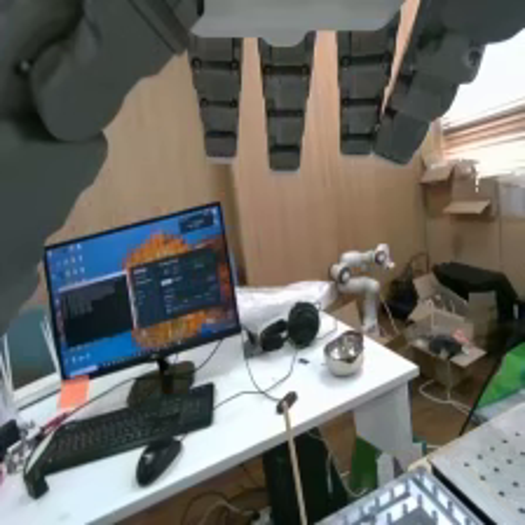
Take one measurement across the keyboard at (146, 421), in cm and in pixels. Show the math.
Real size ≈ 43.4 cm
Edges: (43, 453), (211, 402)
Apparent size = √((211 - 43)² + (453 - 402)²) = 176 px
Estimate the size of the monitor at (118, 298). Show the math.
Real size ≈ 54.9 cm
Edges: (51, 316), (231, 270)
Apparent size = √((231 - 51)² + (316 - 270)²) = 186 px
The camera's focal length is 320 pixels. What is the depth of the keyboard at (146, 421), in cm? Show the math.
Depth = focal length · real size / apparent size = 320 · 43.4 / 176 = 78.9 cm
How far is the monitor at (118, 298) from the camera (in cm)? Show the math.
Depth = focal length · real size / apparent size = 320 · 54.9 / 186 = 94.5 cm
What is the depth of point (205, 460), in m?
0.689
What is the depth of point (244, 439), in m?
0.722
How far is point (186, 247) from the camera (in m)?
1.015
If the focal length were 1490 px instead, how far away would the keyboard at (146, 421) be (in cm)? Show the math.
Depth = focal length · real size / apparent size = 1490 · 43.4 / 176 = 367.4 cm
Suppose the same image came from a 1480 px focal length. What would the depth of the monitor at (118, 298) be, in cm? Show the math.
Depth = focal length · real size / apparent size = 1480 · 54.9 / 186 = 436.8 cm
